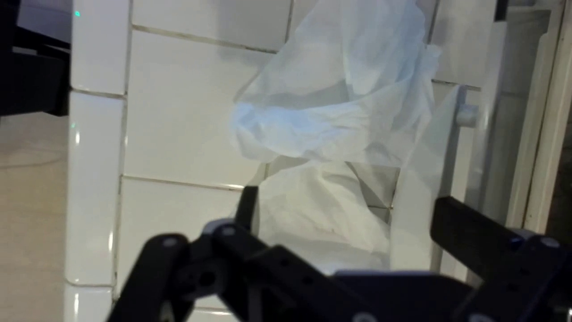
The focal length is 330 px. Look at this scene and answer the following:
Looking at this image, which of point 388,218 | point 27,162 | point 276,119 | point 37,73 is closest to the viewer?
point 276,119

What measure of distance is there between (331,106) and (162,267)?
17.1 centimetres

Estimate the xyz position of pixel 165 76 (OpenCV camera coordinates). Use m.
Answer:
(-0.091, -0.064, 0.244)

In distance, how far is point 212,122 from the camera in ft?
0.838

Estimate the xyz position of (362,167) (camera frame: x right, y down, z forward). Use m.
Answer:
(0.063, 0.005, 0.276)

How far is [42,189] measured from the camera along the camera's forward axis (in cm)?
112.5

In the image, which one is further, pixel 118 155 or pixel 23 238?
pixel 23 238

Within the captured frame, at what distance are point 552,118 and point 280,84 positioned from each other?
0.671 feet

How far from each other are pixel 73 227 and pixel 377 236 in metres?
0.245

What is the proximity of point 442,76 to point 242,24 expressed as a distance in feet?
0.540

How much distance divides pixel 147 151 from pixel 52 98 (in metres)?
0.361

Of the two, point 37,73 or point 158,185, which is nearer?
point 158,185

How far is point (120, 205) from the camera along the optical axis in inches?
10.31

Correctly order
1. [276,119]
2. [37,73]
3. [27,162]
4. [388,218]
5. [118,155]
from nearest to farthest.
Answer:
1. [276,119]
2. [118,155]
3. [388,218]
4. [37,73]
5. [27,162]

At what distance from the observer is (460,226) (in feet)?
0.453

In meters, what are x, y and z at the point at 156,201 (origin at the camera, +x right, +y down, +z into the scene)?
(-0.105, 0.032, 0.264)

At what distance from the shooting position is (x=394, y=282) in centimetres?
9.3

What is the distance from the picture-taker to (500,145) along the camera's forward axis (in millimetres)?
287

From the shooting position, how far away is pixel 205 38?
24.1cm

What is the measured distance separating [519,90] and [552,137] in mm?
54

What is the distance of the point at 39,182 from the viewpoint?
1118mm

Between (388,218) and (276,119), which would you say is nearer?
(276,119)

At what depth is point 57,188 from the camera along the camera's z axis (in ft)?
3.714
